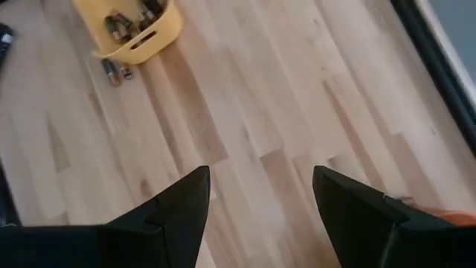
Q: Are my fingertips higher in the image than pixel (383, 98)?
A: no
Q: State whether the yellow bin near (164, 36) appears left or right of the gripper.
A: left
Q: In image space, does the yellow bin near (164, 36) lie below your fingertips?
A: no
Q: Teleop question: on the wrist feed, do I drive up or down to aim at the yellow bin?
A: up
